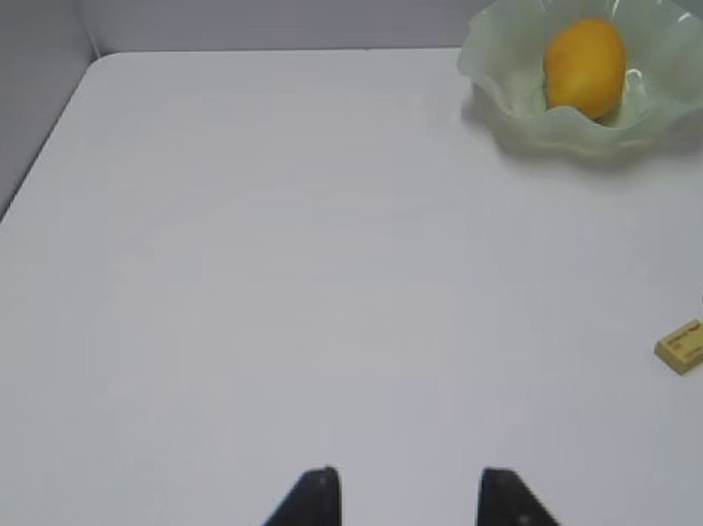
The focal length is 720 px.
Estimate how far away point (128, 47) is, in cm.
69.3
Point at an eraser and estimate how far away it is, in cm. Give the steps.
Location: (693, 342)
Edges: (677, 330), (699, 363)
Span in the image = sqrt((699 - 677)^2 + (363 - 330)^2) = 40 px
True span: about 2.3 cm
Depth = focal length * true span / span in the image = 720 * 2.3 / 40 = 41.4 cm
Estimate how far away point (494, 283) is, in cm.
48.1
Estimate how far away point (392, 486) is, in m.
0.385
